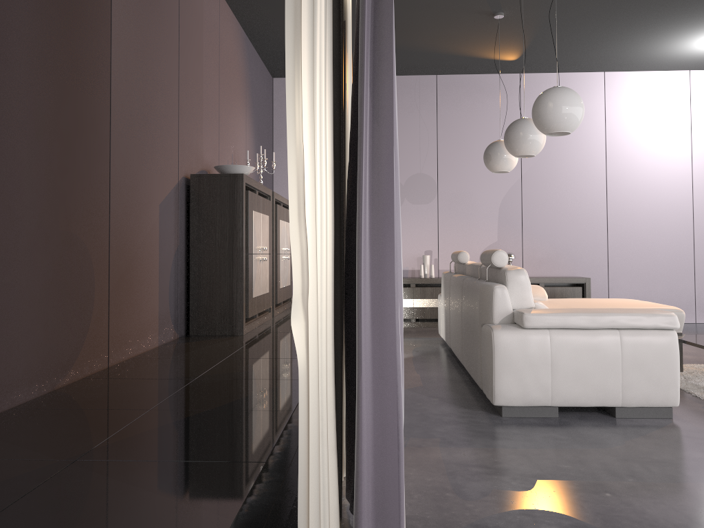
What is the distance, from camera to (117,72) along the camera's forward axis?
304 centimetres

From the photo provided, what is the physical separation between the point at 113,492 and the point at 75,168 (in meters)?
1.64

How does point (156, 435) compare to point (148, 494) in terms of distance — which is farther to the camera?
point (156, 435)

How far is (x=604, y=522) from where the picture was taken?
188 centimetres

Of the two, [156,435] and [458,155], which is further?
[458,155]

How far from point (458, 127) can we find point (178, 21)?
13.6ft

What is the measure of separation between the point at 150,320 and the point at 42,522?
2304 millimetres

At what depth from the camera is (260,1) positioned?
522 cm

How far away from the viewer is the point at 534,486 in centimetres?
218

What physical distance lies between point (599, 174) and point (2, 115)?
663 cm

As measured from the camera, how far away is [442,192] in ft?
24.1

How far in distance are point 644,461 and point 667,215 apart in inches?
218

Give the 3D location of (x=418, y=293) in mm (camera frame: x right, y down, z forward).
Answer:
(750, 679, 6887)

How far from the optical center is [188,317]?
13.6 feet

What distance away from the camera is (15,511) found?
127 centimetres

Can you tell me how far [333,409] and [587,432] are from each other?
176cm

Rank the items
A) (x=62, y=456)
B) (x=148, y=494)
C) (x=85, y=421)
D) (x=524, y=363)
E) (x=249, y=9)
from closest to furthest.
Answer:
(x=148, y=494) < (x=62, y=456) < (x=85, y=421) < (x=524, y=363) < (x=249, y=9)

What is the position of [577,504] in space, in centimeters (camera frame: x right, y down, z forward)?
(75, 90, 202)

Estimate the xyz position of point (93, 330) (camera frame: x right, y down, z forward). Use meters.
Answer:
(-1.17, 0.44, 2.77)

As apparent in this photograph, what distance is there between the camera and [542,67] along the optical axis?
7089 mm

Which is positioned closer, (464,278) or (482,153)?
(464,278)

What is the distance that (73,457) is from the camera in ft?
5.28

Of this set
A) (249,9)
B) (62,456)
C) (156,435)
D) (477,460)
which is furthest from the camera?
(249,9)
